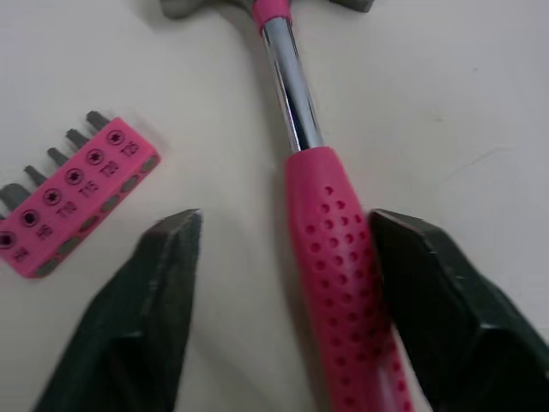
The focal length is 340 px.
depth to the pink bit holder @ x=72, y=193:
9.4 cm.
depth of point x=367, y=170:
9.9 cm.
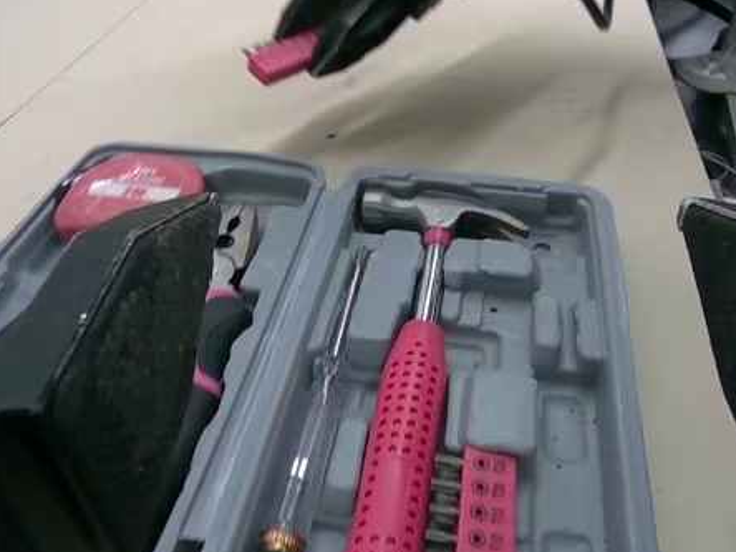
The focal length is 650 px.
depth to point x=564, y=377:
22.1 cm.
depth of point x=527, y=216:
28.4 cm.
